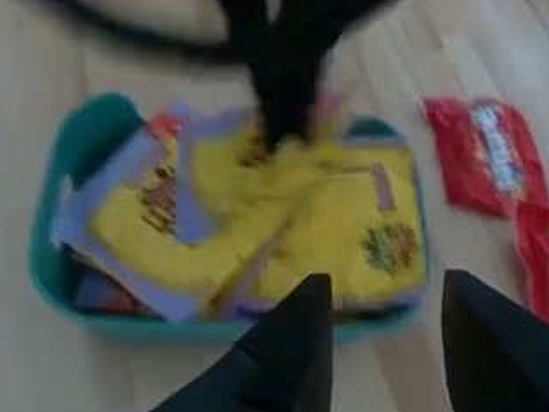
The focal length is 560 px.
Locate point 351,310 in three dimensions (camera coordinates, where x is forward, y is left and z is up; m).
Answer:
(0.229, -0.032, -0.042)

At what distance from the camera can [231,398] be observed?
0.062 m

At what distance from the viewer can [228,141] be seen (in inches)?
9.84

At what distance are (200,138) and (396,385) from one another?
146mm

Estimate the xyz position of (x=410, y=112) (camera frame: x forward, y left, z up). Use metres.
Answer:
(0.344, -0.085, 0.058)

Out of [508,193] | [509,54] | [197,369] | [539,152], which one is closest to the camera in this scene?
[197,369]

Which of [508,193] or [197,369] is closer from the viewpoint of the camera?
[197,369]

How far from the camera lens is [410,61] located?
0.364 metres

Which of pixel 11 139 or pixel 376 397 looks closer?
pixel 376 397

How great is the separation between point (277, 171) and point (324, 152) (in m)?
0.025

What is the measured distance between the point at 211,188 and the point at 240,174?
1.4 centimetres

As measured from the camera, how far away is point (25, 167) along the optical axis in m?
0.293

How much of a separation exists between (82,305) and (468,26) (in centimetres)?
31.0

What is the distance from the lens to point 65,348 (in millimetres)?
255

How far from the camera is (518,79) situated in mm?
370

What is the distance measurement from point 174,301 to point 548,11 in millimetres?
360

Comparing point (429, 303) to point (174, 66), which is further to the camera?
point (174, 66)

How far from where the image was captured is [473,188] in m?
0.314

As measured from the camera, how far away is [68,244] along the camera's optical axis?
0.231 m

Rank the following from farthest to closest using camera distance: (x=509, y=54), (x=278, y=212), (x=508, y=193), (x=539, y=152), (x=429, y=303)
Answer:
(x=509, y=54), (x=539, y=152), (x=508, y=193), (x=429, y=303), (x=278, y=212)

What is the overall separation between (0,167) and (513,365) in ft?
0.921

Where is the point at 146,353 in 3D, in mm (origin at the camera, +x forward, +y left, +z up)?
(258, 56, -66)

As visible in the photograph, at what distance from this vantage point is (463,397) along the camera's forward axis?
85 millimetres
